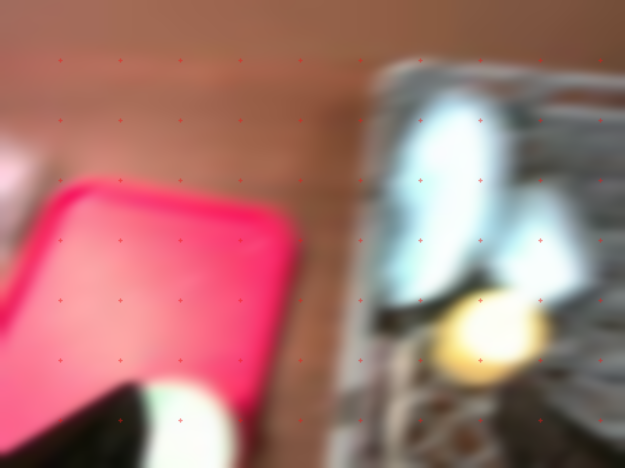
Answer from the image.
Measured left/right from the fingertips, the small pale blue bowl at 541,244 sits 16.9 cm to the right.
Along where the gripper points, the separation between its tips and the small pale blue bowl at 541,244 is 23.7 cm.
